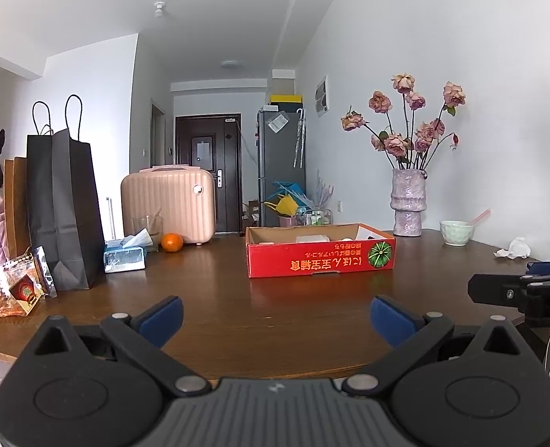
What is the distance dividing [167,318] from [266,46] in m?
3.896

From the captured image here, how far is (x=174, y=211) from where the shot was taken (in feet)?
2.829

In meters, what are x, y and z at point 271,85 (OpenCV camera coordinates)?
(-0.054, -2.091, 4.104)

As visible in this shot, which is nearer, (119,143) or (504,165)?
(504,165)

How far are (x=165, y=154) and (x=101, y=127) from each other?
1752 mm

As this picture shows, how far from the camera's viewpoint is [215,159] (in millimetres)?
5030

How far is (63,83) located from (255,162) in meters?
3.356

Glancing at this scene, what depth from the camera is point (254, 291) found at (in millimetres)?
518

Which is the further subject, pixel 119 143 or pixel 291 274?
pixel 119 143

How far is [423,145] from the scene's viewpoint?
0.835m

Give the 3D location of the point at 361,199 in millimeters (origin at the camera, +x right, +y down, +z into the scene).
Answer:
(581, -163, 1910)

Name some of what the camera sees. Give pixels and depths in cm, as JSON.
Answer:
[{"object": "tissue pack", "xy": [123, 255], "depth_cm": 61.8}, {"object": "black paper bag", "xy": [62, 210], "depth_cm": 46.6}, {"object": "shallow red cardboard box", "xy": [321, 261], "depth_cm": 59.6}, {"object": "pink suitcase", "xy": [169, 202], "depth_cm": 85.6}, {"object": "brown wooden table", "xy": [280, 308], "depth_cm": 44.7}, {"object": "orange", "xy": [172, 242], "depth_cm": 79.7}]

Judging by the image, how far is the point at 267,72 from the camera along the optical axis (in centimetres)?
422.8

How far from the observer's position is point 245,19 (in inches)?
101.01

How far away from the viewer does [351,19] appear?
172.9cm

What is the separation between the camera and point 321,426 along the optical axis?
0.148 feet

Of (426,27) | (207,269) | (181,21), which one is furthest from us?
(181,21)

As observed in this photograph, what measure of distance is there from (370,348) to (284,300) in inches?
7.44
